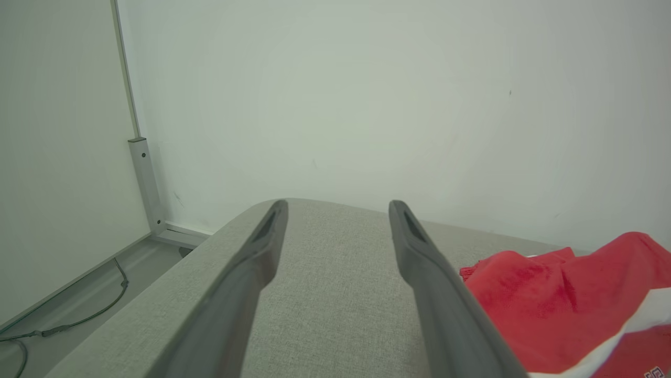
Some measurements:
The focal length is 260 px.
In camera coordinates, the spot at x=73, y=182 has a depth of 52.8 centimeters.
The spot at x=126, y=43 sits 58.0 centimeters from the camera.
In this image, the depth of the spot at x=57, y=333 is roughly 50.7 centimeters.
From the look of it, the spot at x=73, y=199 is 53.3 centimeters from the camera.
